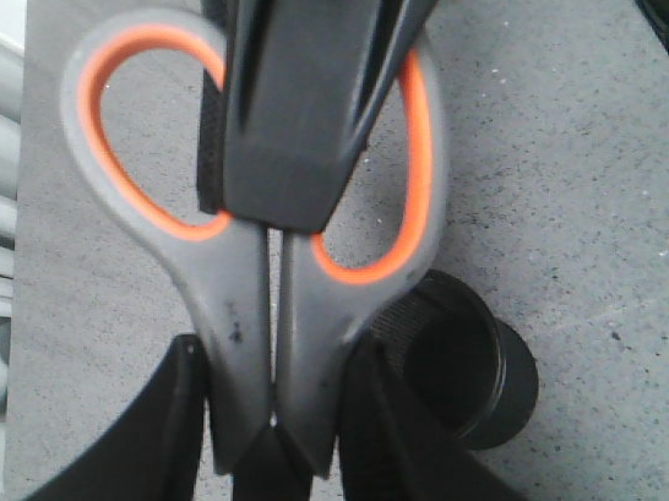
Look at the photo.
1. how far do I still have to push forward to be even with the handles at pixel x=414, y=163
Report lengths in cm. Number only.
1.1
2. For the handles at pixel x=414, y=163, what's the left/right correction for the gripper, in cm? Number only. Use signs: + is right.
2.6
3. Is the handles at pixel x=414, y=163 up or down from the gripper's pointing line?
up
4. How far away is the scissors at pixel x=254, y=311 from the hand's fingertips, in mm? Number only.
20
